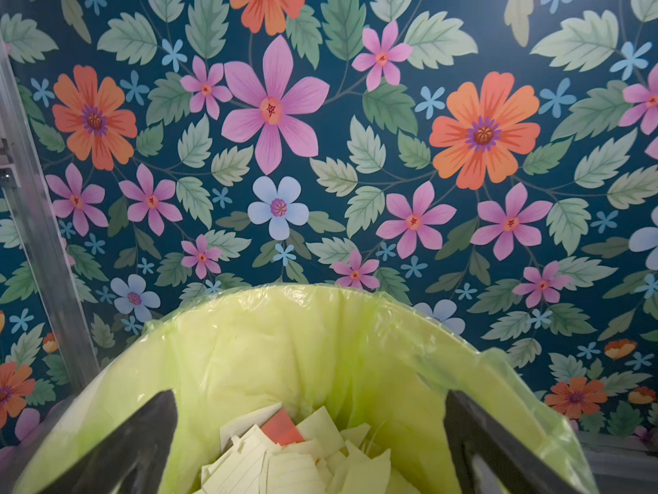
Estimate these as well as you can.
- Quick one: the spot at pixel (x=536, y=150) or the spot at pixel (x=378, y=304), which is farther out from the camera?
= spot at pixel (x=536, y=150)
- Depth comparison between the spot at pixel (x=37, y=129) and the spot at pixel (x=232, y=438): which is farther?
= spot at pixel (x=37, y=129)
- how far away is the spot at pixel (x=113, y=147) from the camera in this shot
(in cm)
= 37.6
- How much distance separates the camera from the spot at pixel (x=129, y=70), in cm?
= 34.2
